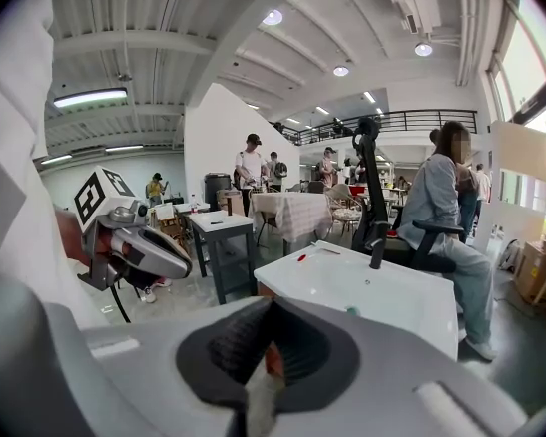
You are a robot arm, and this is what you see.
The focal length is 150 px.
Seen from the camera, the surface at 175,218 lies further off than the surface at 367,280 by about 1.60 m.
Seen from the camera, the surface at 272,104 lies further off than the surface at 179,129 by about 3.60 m.
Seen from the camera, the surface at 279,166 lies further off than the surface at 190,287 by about 2.58 m.
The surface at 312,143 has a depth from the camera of 6.74 m.
